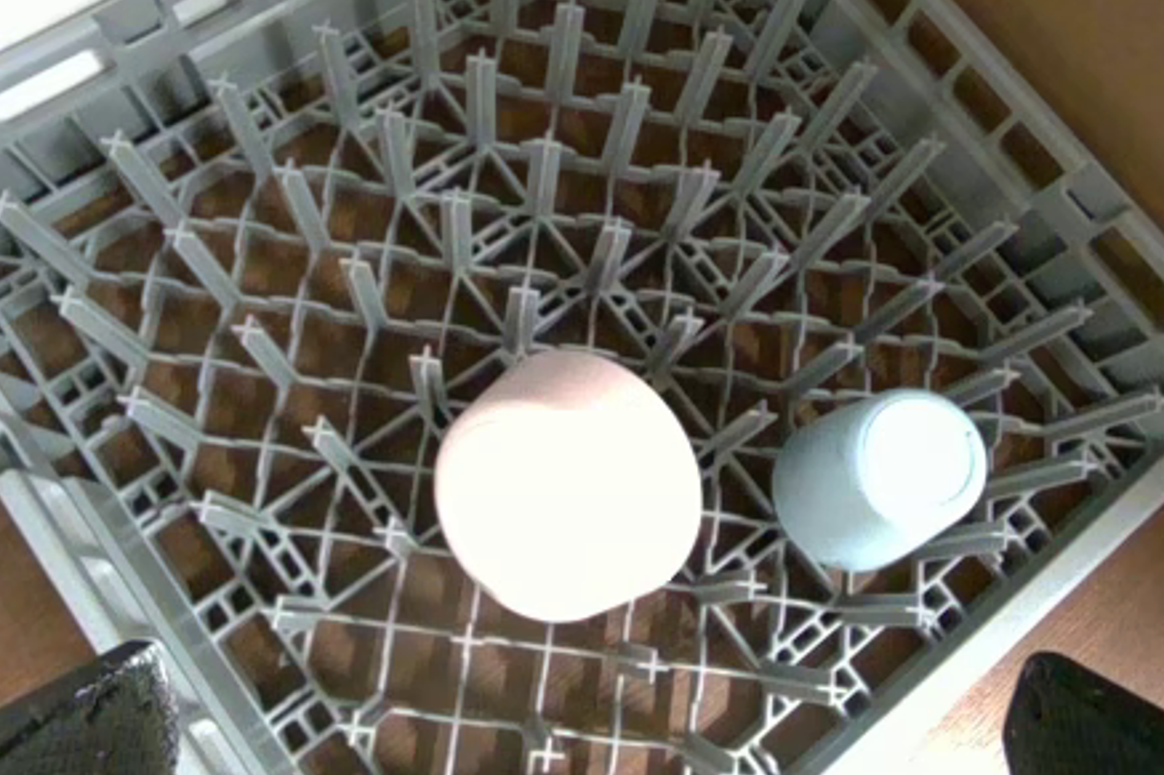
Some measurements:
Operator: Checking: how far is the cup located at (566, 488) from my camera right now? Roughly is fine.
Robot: approximately 0.35 metres
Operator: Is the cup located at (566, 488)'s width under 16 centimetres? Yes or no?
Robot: yes
